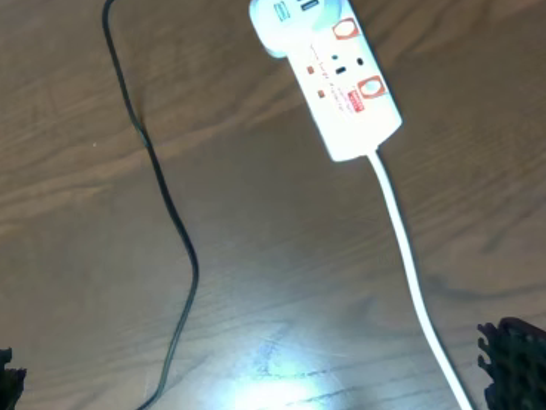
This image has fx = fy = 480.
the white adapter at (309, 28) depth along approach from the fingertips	32 centimetres.
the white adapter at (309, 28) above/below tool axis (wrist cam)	Up 4 centimetres.
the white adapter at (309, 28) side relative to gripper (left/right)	Right.
